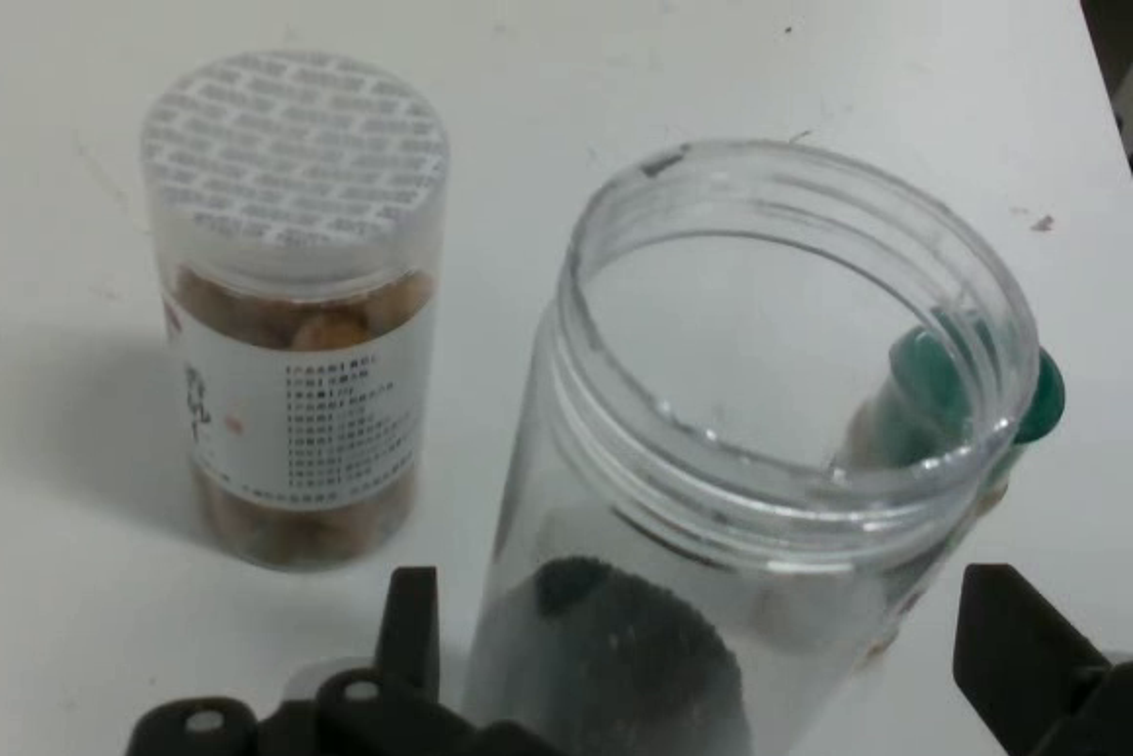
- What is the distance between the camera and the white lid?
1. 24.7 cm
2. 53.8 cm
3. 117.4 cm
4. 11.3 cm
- 1. 24.7 cm
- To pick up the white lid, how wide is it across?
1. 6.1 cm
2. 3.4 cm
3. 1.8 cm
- 1. 6.1 cm
